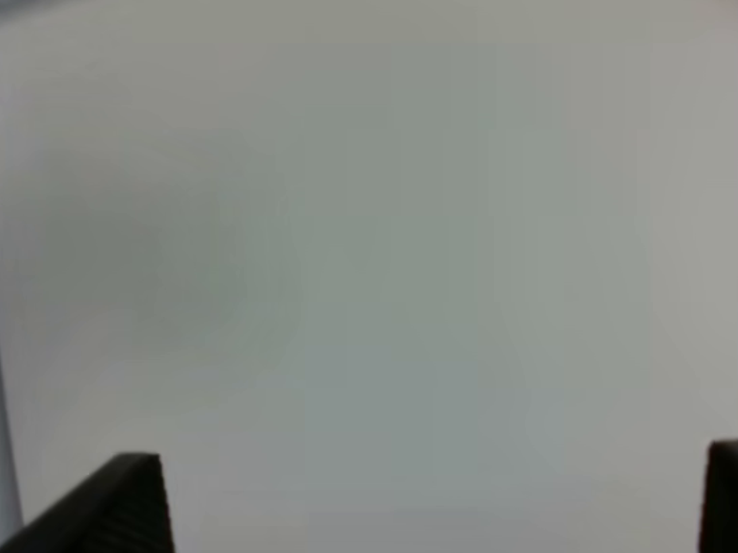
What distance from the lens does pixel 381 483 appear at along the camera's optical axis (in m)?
0.406

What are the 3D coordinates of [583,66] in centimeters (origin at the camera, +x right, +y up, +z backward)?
(11.0, 10.8, -42.2)

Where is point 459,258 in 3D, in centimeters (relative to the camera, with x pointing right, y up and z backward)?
(4.6, 0.9, -41.7)

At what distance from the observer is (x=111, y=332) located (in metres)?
0.455

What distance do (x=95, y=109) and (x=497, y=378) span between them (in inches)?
10.93

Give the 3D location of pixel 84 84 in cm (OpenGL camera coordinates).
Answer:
(-16.6, 11.2, -48.8)

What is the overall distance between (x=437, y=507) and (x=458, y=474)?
0.019 m

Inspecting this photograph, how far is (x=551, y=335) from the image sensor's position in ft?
1.312

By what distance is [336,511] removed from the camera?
1.341 feet

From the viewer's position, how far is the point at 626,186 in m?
0.406

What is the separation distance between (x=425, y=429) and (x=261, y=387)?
8.9cm

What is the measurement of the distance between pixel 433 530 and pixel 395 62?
24.4cm

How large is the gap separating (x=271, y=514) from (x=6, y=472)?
0.489ft

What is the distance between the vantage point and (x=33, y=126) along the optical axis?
491 mm

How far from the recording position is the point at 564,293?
0.402 metres

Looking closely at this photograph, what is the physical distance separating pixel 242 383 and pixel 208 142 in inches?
5.38

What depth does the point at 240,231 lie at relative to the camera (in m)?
0.448

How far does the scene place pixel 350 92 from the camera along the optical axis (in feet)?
1.468
